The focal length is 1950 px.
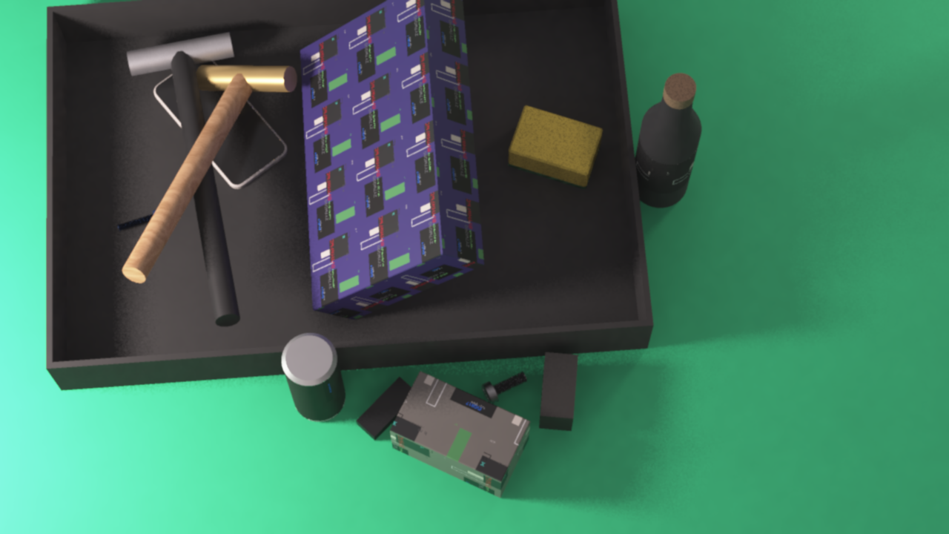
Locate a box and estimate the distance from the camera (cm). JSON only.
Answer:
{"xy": [389, 156], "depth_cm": 193.0}

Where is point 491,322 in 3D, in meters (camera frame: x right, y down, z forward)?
(0.017, 0.057, 2.006)

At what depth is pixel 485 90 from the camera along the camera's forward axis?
2.097 metres

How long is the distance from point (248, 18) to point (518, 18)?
0.293 meters

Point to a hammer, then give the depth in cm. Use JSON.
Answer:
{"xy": [204, 151], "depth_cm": 198.0}

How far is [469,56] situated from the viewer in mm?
2111

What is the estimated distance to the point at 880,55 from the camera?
2.113 metres

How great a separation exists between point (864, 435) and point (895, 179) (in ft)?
0.934

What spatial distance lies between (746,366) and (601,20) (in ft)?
1.372

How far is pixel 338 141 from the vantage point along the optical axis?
78.47 inches

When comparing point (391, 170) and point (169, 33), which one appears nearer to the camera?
point (391, 170)

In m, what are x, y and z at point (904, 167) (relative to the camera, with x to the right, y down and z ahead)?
(0.457, -0.105, 2.067)

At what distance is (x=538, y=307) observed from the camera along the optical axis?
6.598 ft

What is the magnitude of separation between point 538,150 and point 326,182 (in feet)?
0.733

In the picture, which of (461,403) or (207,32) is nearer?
(461,403)

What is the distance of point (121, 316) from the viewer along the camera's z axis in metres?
2.009

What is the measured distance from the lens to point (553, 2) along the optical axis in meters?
2.115

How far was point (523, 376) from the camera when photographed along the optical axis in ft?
6.470
